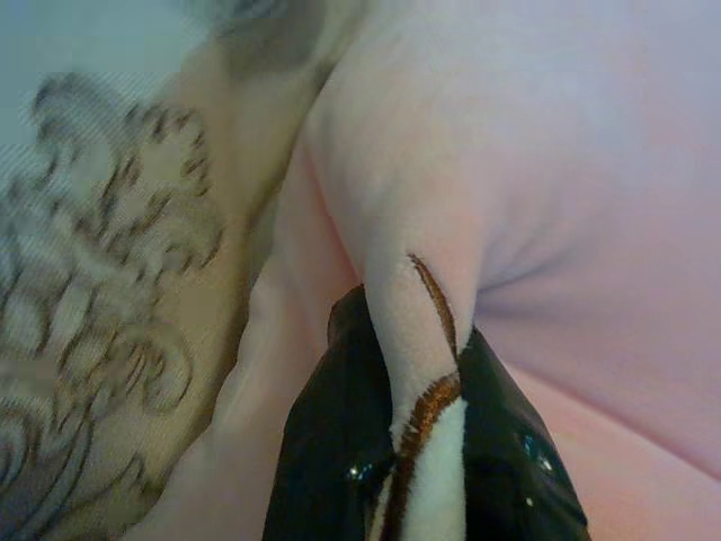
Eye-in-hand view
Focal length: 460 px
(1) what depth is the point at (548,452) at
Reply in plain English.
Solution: From the lens, the point at (548,452) is about 6.2 centimetres away.
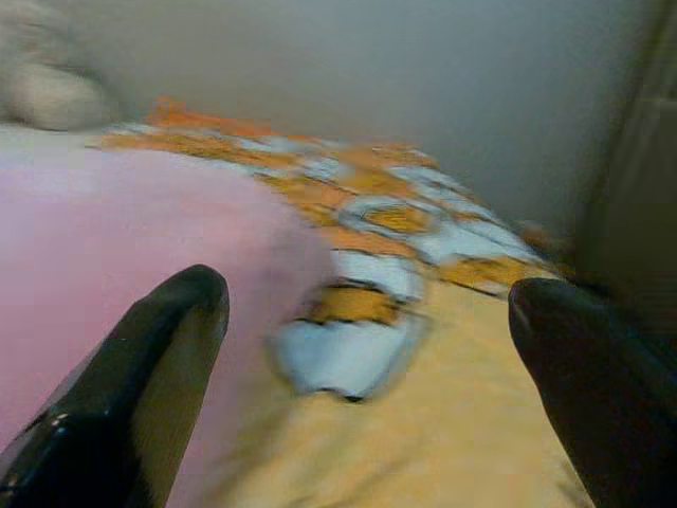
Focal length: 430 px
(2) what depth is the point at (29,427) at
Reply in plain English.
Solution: From the lens, the point at (29,427) is about 5.7 centimetres away.
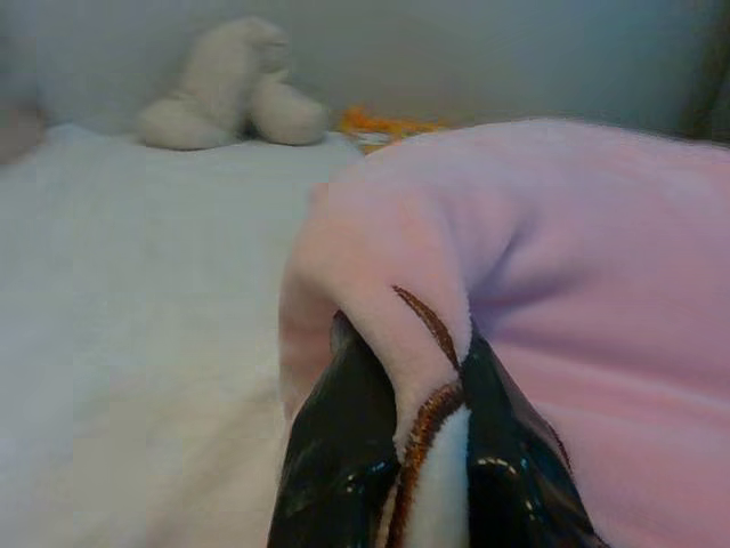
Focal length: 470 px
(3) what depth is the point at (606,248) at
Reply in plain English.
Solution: From the lens, the point at (606,248) is about 11.0 centimetres away.
